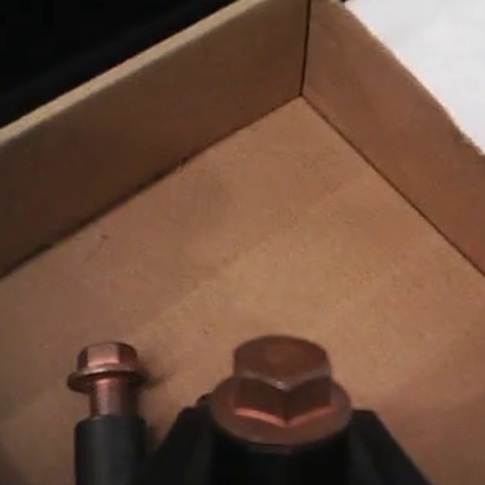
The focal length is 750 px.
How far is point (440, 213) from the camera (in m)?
0.217
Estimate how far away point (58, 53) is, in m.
0.243
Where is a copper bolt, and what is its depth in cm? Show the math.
Location: (107, 376)
Endpoints: (67, 379), (142, 379)
Apparent size = 142 − 67 = 75 px
Actual size ≈ 1.8 cm
Distance from the camera = focal length × actual size / apparent size = 750 × 1.8 / 75 = 18.0 cm
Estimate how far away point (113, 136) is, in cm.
19.4
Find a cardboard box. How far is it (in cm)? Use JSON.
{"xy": [259, 178], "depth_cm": 22.8}
